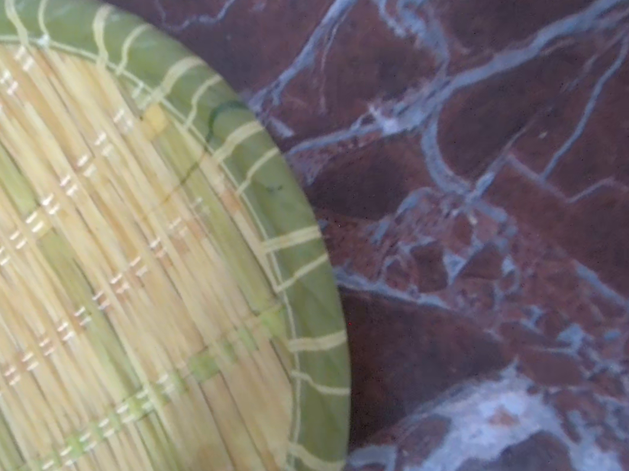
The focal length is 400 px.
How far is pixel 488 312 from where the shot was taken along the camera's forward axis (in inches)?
4.20

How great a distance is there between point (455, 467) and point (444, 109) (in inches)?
3.29

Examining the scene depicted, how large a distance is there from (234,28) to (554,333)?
0.108 meters

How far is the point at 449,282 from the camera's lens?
107 millimetres

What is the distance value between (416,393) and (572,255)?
0.047 meters

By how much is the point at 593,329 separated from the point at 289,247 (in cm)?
7.5

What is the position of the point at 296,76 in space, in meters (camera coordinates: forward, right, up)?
(0.109, -0.006, 0.039)

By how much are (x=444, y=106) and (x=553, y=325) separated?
5.6 cm

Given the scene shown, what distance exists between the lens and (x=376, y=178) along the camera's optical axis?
108 millimetres

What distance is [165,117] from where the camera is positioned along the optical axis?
3.72 inches

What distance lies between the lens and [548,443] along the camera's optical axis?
106 millimetres

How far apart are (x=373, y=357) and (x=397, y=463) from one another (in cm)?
2.7

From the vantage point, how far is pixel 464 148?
10.8 centimetres

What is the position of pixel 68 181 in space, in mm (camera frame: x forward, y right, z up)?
(100, -68, 14)

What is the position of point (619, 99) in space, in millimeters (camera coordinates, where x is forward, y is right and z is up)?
(107, 67, 28)

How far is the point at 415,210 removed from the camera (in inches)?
4.24

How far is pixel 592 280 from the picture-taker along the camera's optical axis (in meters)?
0.107

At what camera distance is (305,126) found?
0.356 feet
